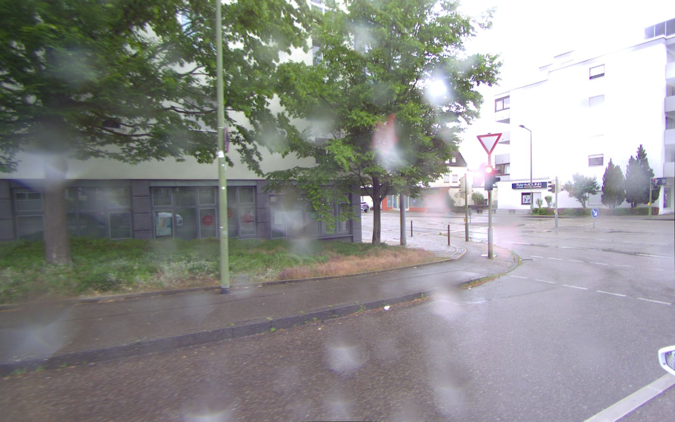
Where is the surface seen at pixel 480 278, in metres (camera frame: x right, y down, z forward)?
(3.30, 1.46, 8.16)

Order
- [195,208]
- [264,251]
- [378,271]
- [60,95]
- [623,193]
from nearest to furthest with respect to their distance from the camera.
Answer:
1. [60,95]
2. [378,271]
3. [264,251]
4. [195,208]
5. [623,193]

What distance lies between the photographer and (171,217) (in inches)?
437

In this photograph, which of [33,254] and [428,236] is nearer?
[33,254]

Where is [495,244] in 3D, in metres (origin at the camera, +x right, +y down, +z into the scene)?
(6.93, 1.33, 15.40)

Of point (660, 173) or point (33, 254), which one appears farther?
point (660, 173)

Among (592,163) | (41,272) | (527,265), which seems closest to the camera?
(41,272)

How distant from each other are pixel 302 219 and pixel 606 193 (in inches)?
1199

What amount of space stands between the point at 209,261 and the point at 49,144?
315 centimetres

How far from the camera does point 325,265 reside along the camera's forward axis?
301 inches

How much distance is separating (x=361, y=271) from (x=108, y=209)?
779cm

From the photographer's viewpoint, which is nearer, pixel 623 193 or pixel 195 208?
pixel 195 208

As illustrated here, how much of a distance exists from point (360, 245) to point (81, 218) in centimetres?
833

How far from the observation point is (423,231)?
22537mm

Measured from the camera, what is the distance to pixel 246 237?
478 inches

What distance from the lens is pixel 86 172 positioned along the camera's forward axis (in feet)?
31.9

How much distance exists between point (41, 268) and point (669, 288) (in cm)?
1196

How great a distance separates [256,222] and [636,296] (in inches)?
416

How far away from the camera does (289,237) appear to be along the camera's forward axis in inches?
476

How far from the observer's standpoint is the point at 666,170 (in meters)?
30.3

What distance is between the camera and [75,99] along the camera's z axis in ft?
19.9

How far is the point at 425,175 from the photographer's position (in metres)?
10.8

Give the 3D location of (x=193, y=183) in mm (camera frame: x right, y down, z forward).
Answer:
(-4811, -952, 11342)
